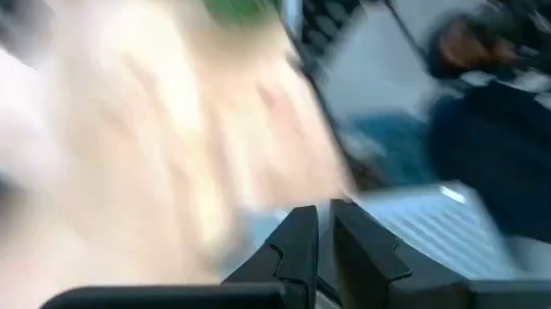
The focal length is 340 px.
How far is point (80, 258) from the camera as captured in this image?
1.034 ft

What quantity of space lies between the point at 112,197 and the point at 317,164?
0.254m

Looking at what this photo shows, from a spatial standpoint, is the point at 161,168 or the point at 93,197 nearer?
the point at 93,197

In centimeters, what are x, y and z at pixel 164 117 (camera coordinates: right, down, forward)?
(-13.6, -4.5, 41.6)

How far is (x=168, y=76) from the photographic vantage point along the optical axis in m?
0.447

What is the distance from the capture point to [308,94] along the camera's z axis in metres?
0.525

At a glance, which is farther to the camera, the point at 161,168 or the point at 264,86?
the point at 264,86

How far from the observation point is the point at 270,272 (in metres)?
0.062

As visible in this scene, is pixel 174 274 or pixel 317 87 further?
pixel 317 87

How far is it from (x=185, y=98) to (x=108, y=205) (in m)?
0.166

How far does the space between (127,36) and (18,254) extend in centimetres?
29.4

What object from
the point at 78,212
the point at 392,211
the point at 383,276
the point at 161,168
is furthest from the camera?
the point at 161,168

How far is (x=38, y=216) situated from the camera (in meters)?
0.319

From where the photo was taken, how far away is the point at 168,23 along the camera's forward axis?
0.494 meters

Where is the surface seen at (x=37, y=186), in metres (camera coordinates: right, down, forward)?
(-0.230, 0.031, 0.331)

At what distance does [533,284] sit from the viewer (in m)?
0.034

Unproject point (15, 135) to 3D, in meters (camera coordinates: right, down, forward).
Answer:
(-0.263, -0.019, 0.346)

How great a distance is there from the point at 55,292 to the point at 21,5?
9.13 inches

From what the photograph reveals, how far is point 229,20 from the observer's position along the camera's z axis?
0.543m

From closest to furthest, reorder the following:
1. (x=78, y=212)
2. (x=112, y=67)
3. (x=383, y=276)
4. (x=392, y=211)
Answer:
(x=383, y=276) < (x=392, y=211) < (x=78, y=212) < (x=112, y=67)

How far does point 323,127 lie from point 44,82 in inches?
13.98

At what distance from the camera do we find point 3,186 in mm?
320

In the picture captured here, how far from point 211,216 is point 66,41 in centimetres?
28.4
